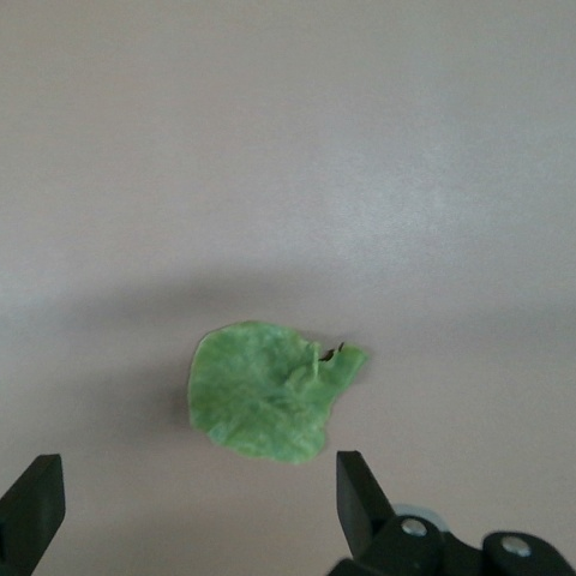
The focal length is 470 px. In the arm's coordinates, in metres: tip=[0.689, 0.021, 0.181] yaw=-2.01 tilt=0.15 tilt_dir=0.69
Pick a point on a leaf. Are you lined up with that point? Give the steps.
Leaf: pixel (265, 390)
Going straight down, the gripper lands at: (248, 356)
Offset right in the picture ≈ 0.012 m
Offset up in the picture ≈ -0.026 m
Picture right, in the arm's axes = (cos(yaw), sin(yaw)) = (cos(-2.01), sin(-2.01)) = (-0.425, -0.905)
Picture up, in the arm's axes = (-sin(yaw), cos(yaw)) = (0.905, -0.425)
Move = offset right * picture right + offset up * picture up = 0.012 * (-0.425, -0.905) + (-0.026) * (0.905, -0.425) = (-0.029, 0.000) m
Goal = tip + move = (0.689, 0.021) + (-0.029, 0.000) = (0.660, 0.021) m
Length of the move = sqrt((-0.029)^2 + 0.000^2) = 0.029 m
Lined up (within 0.02 m)? 0.029 >= 0.02, so no
